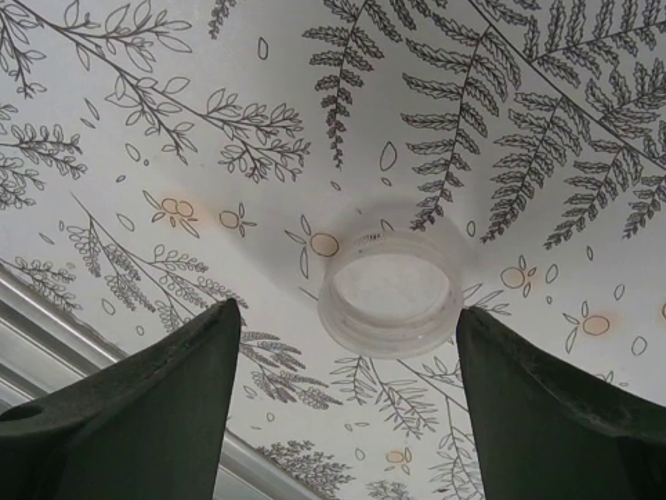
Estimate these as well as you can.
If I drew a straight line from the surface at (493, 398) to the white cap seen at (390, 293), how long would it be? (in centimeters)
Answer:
About 5.6 cm
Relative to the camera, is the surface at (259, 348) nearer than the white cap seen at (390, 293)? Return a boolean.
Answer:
False
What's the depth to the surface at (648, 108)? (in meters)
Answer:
About 0.125 m
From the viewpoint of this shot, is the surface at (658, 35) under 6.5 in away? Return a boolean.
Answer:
True
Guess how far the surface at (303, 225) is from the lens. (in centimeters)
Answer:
About 15.4 cm
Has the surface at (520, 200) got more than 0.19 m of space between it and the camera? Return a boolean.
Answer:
False
